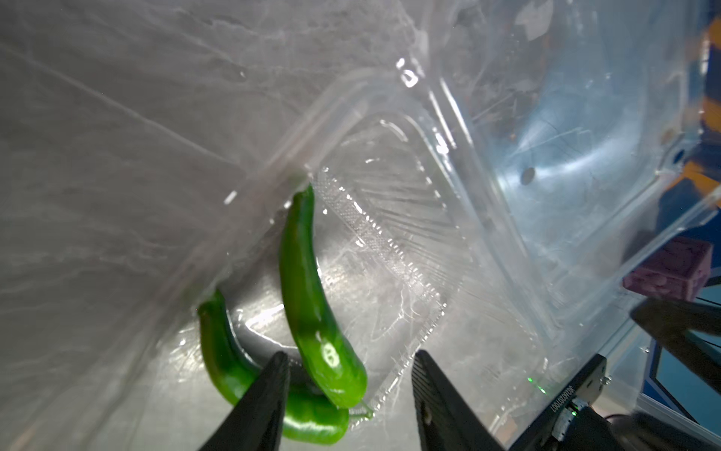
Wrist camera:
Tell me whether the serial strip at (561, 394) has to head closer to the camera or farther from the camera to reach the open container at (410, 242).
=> closer
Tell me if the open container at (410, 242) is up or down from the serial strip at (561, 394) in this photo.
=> up
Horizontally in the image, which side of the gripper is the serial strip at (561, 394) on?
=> right
